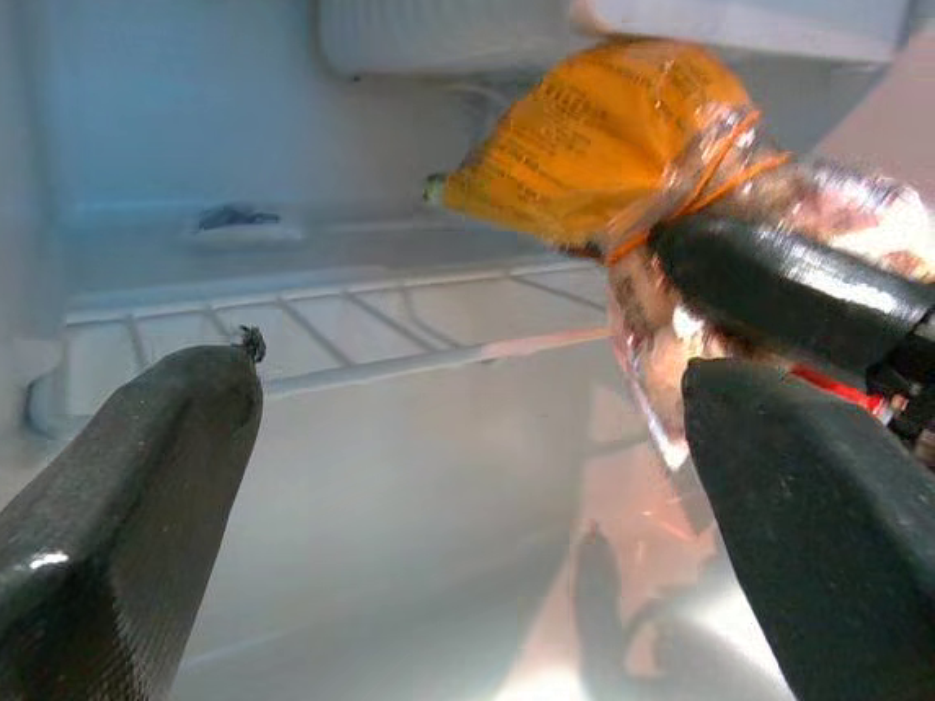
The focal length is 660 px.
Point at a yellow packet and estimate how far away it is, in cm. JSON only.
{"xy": [584, 147], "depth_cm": 16.8}
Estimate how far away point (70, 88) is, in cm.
34.1
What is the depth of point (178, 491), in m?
0.071
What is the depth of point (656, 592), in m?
0.346
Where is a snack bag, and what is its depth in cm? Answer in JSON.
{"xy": [638, 134], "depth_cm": 16.1}
